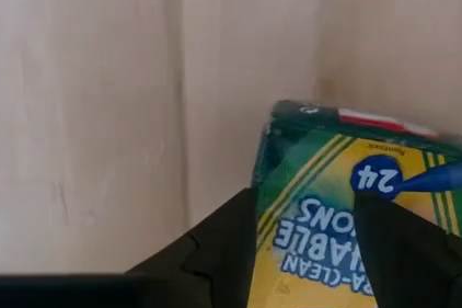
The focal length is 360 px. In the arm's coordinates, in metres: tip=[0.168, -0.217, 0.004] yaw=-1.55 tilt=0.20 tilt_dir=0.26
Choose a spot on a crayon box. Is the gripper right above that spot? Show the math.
Crayon box: pixel (448, 192)
Spot straight below the gripper: (308, 207)
Gap right in the image ≈ 0.038 m
Gap up in the image ≈ 0.007 m
Image right, in the arm's axes = (cos(yaw), sin(yaw)) = (cos(-1.55), sin(-1.55)) = (0.021, -1.000)
Image up, in the arm's axes = (-sin(yaw), cos(yaw)) = (1.000, 0.021)
Move = gap right × image right + gap up × image up = 0.038 × (0.021, -1.000) + 0.007 × (1.000, 0.021) = (0.008, -0.038) m
New position = tip + move = (0.168, -0.217) + (0.008, -0.038) = (0.176, -0.255) m
Distance to move = √(0.008² + (-0.038)²) = 0.039 m
Lined up (within 0.02 m)? 0.039 ≥ 0.02, so no
